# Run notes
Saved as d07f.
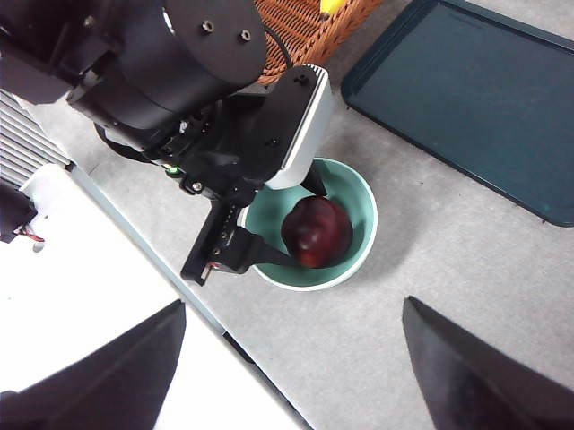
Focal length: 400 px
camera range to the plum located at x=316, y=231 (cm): 32.5
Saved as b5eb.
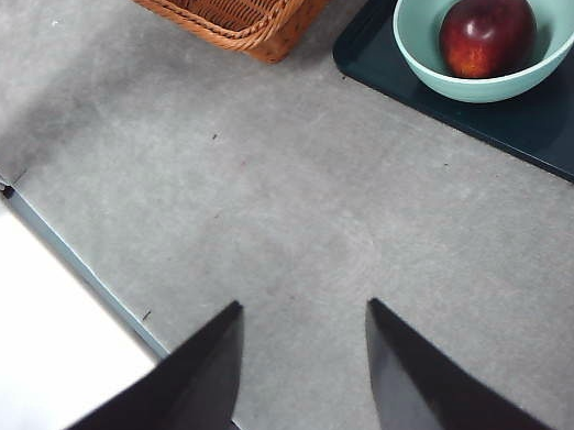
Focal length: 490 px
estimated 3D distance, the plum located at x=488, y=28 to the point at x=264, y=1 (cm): 23.0
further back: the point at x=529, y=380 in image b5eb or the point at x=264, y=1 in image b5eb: point at x=264, y=1 in image b5eb
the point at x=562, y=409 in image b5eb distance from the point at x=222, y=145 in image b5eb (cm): 30.6
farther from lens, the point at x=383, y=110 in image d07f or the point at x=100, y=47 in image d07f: point at x=383, y=110 in image d07f
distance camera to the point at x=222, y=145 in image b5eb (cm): 42.5
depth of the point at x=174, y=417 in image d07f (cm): 36.9
